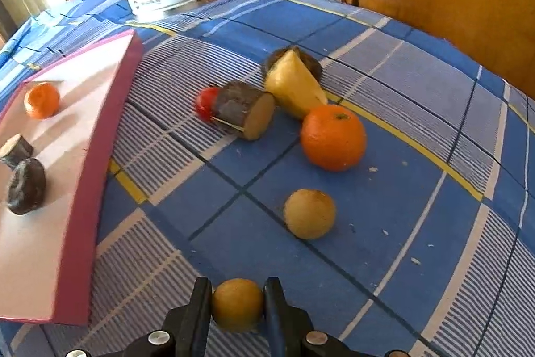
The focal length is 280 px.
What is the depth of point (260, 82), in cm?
20.8
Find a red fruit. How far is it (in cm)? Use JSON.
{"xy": [206, 96], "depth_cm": 17.5}
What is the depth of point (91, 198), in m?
0.154
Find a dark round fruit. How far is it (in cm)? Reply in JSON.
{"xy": [27, 183], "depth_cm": 15.7}
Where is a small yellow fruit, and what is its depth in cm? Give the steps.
Pixel: (310, 211)
Endpoints: (283, 214), (335, 214)
Apparent size = 335 − 283 = 52 px
Real size ≈ 2.6 cm
Depth = focal length × real size / apparent size = 280 × 2.6 / 52 = 14.0 cm
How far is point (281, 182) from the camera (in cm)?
16.1
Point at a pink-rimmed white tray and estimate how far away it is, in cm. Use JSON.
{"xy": [8, 266], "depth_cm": 15.6}
